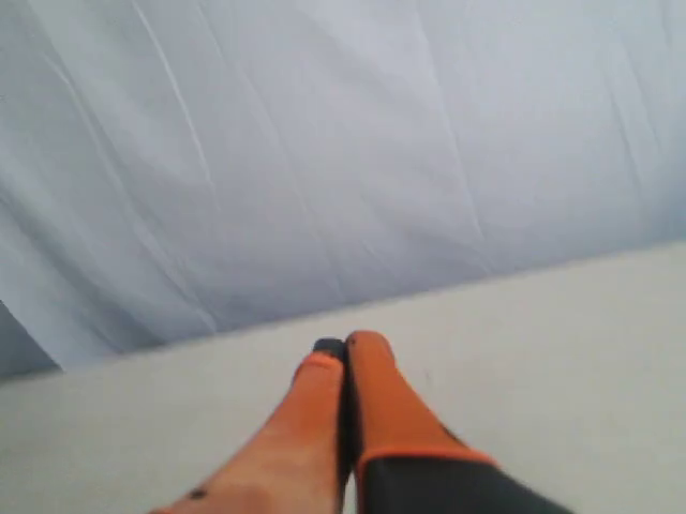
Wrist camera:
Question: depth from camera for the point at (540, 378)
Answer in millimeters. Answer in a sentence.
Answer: The point at (540, 378) appears at a camera distance of 499 millimeters.

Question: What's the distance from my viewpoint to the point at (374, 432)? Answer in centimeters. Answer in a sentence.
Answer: The point at (374, 432) sits 8.1 centimeters from the camera.

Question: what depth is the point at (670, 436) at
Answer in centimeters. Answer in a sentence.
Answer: The z-distance from the camera to the point at (670, 436) is 40.2 centimeters.

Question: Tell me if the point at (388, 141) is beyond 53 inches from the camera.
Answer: no

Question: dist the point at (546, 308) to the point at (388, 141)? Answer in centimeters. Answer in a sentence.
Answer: Going straight from the point at (546, 308) to the point at (388, 141) covers 27.7 centimeters.

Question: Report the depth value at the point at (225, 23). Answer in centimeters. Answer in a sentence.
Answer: The point at (225, 23) appears at a camera distance of 63.8 centimeters.

